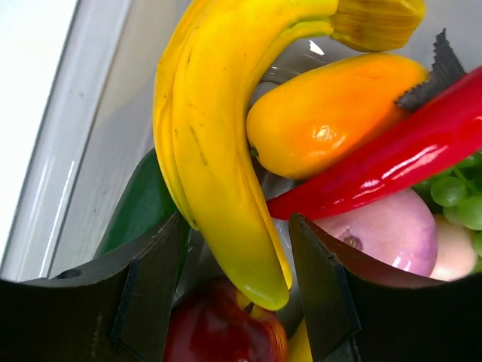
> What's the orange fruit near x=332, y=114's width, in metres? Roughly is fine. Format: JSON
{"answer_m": 0.05}
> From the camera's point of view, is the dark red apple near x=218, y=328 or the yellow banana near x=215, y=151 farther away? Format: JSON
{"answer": "dark red apple"}
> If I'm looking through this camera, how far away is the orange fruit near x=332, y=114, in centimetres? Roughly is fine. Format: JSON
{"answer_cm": 15}
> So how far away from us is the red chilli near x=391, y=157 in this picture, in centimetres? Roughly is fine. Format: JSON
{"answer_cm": 14}
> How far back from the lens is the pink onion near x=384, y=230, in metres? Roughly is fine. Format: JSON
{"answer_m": 0.15}
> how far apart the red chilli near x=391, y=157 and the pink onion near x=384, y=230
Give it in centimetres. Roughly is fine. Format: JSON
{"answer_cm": 4}
